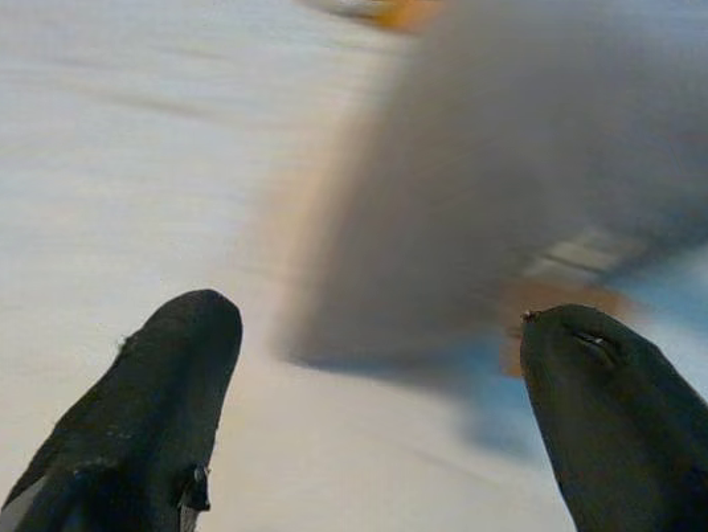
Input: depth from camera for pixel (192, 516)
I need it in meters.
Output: 0.075 meters or so.
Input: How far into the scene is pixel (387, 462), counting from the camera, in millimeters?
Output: 276 millimeters or so.
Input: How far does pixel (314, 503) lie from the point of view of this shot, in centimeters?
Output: About 25.8 centimeters from the camera.
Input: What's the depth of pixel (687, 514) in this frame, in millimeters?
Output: Close to 61 millimeters.
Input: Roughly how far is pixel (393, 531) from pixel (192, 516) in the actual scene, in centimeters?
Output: Looks like 20.2 centimeters.
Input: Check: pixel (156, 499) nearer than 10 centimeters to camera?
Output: Yep.
